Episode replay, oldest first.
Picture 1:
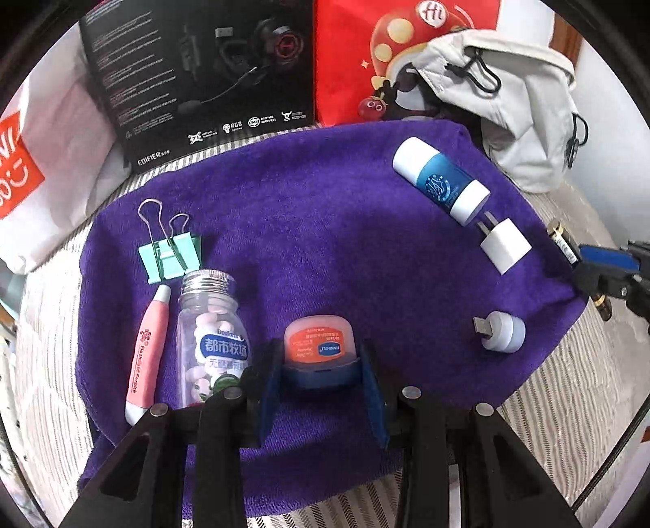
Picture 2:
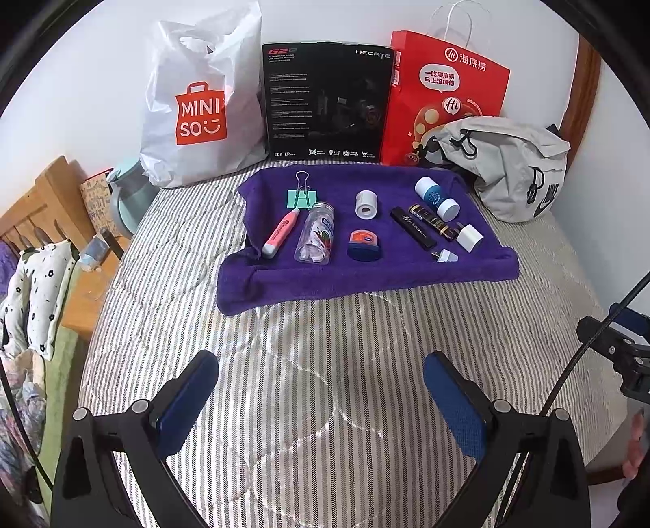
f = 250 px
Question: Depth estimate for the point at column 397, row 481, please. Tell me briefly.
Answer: 0.160 meters.

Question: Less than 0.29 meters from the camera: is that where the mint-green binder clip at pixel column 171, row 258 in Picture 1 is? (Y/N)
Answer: Y

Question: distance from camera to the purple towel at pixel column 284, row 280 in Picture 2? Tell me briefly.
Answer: 0.246 meters, roughly.

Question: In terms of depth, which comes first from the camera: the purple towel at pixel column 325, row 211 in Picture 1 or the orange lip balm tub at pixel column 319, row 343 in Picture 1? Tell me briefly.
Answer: Pretty sure it's the orange lip balm tub.

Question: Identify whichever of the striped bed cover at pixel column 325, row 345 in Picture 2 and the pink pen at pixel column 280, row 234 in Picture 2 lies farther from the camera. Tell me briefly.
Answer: The farther one is the pink pen.

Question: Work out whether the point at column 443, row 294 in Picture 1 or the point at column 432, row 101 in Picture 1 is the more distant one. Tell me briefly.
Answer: Probably the point at column 432, row 101 in Picture 1.

